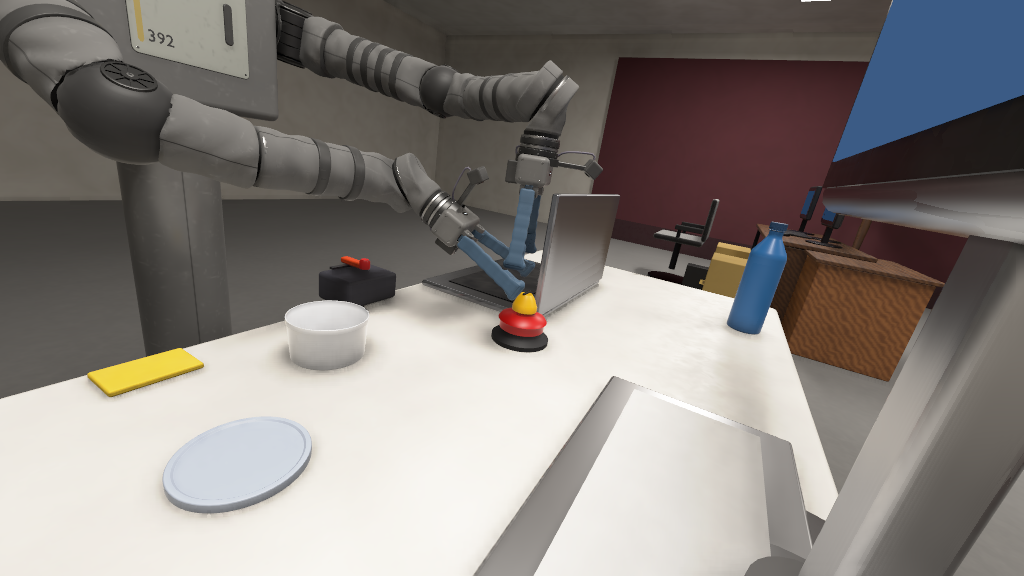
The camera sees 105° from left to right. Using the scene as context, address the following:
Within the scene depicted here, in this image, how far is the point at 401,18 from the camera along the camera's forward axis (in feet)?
22.40

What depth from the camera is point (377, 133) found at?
7.04 metres

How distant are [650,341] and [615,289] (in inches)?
13.73

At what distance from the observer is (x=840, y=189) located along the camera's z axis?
1.367ft

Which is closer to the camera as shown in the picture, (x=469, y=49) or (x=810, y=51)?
(x=810, y=51)

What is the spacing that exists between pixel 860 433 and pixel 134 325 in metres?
3.62

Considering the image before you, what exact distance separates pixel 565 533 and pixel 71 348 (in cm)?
235.7

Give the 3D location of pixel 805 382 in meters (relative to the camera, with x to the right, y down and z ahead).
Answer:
(1.810, 0.583, 2.431)

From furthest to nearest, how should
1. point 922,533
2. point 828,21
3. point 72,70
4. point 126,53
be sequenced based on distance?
point 828,21, point 126,53, point 72,70, point 922,533

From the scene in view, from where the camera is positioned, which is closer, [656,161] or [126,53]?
[126,53]

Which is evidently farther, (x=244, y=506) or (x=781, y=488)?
(x=781, y=488)

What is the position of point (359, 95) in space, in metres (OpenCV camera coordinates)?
(-2.527, -3.190, 6.530)

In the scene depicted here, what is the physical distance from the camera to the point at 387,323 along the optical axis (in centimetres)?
70.1

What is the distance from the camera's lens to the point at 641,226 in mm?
6674

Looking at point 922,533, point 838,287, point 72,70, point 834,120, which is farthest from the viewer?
point 834,120

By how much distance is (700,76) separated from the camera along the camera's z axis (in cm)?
584.1

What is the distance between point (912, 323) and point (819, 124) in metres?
4.02

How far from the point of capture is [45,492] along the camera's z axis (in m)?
0.32

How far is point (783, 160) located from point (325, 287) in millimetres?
6626

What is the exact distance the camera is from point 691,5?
195.31 inches

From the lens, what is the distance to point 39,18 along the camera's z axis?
0.38m

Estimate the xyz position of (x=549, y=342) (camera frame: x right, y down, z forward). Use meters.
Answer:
(0.069, 0.100, 0.724)

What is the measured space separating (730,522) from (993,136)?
340 mm
